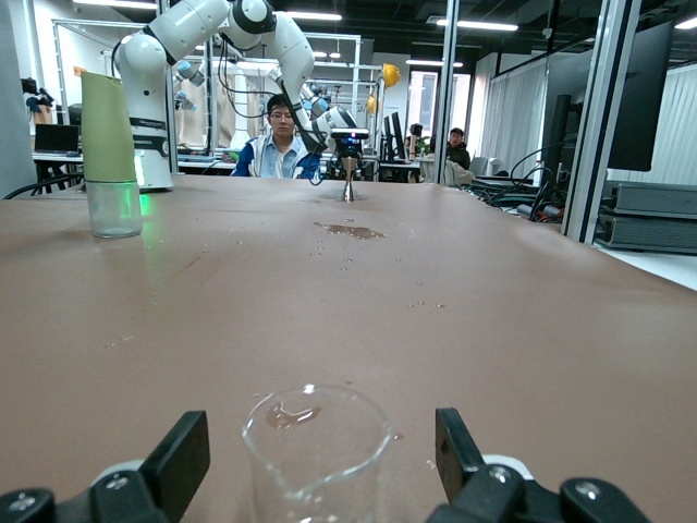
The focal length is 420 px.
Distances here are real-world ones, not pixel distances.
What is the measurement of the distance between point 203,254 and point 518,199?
1065mm

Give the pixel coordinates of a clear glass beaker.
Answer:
[318,455]

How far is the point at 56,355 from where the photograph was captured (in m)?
0.294

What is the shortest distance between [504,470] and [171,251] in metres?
0.553

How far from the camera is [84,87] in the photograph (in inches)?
23.02

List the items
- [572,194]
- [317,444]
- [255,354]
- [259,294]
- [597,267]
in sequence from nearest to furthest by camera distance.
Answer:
1. [317,444]
2. [255,354]
3. [259,294]
4. [597,267]
5. [572,194]

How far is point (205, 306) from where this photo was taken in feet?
1.289

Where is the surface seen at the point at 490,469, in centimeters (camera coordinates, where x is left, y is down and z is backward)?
(-3.6, 5.4, -10.9)

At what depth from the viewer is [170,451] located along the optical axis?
121mm

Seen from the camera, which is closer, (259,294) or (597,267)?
(259,294)

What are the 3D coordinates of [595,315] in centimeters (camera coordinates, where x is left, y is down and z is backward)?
(-24.4, 5.2, -41.8)

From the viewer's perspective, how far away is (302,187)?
1462 millimetres

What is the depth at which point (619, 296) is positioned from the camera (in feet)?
1.569

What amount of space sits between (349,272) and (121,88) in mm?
436

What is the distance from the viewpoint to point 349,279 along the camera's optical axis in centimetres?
49.6

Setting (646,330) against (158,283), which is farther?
(158,283)

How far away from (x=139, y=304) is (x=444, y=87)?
1.664 metres

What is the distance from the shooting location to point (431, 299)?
44.2 centimetres
